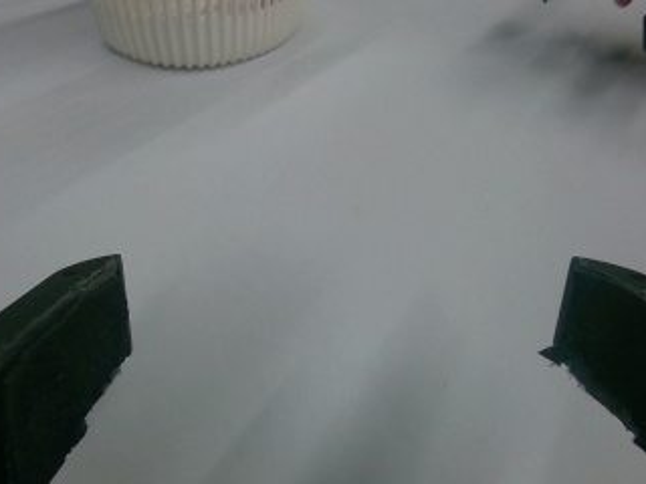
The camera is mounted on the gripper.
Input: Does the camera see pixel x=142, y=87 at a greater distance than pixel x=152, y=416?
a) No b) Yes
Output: b
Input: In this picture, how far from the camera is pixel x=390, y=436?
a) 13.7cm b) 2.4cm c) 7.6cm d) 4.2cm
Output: a
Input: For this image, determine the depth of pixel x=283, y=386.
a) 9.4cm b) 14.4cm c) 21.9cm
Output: b
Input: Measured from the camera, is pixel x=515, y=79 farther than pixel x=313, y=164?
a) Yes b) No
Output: a
